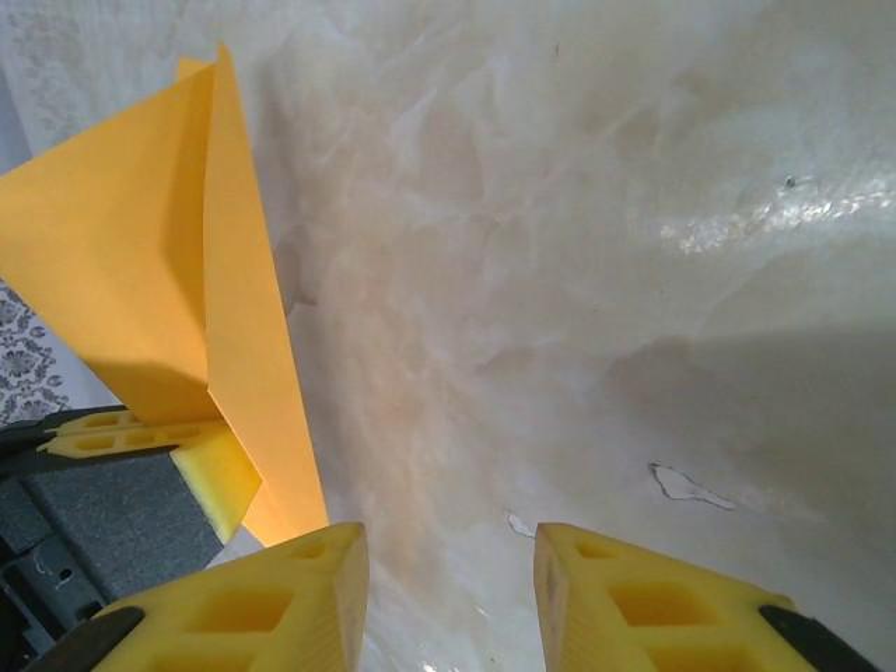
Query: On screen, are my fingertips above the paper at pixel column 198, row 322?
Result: no
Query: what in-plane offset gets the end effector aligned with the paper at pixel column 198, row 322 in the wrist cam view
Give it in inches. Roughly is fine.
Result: left by 3 in, up by 0 in
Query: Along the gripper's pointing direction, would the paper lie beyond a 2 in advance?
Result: yes
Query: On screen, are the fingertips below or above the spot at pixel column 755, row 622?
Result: above
